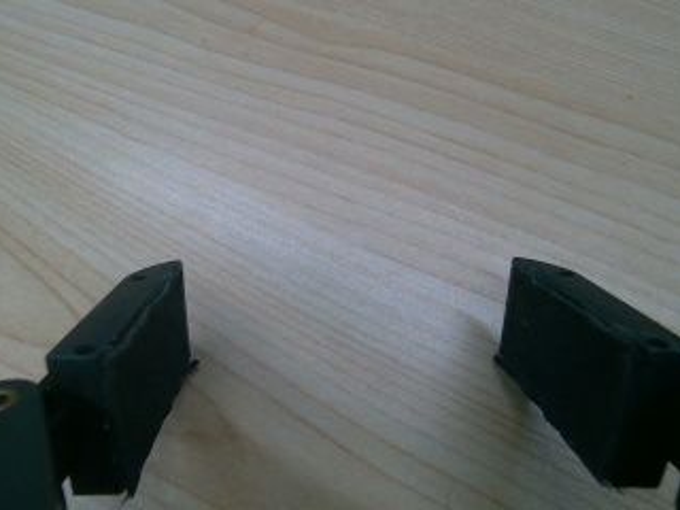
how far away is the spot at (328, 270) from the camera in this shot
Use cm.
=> 11.6 cm
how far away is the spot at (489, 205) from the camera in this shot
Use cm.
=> 13.0 cm
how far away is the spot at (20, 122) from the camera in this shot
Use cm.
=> 13.3 cm
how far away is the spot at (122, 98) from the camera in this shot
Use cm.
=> 14.0 cm
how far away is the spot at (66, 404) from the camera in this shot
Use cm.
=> 5.9 cm
